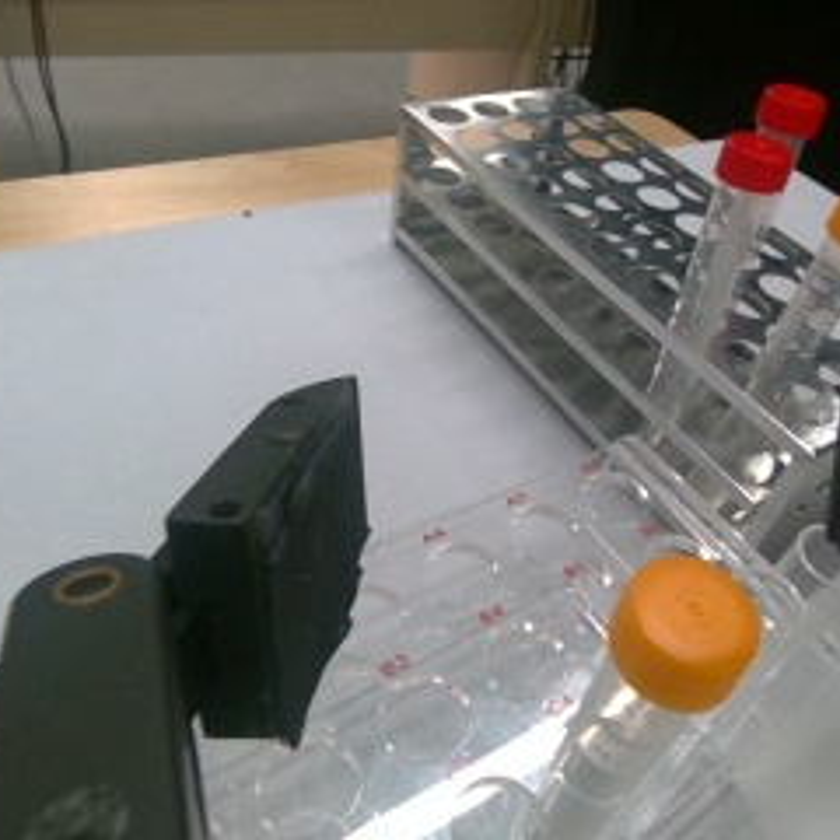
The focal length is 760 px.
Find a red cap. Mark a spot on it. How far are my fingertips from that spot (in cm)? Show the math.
Where the fingertips would meet: pixel (589, 433), depth ≈ 11.2 cm
Red cap: pixel (754, 162), depth ≈ 21.7 cm
Ahead = object depth − fingertip depth = 21.7 − 11.2 = 10.5 cm
Right of the fingertips ≈ 5.7 cm
Down from the fingertips ≈ -7.6 cm
Total distance = √(ahead² + right² + down²) = √(10.5² + 5.7² + (-7.6)²) = 14.2 cm
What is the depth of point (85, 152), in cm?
175.0
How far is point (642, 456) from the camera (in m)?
0.205
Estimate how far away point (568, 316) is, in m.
0.298
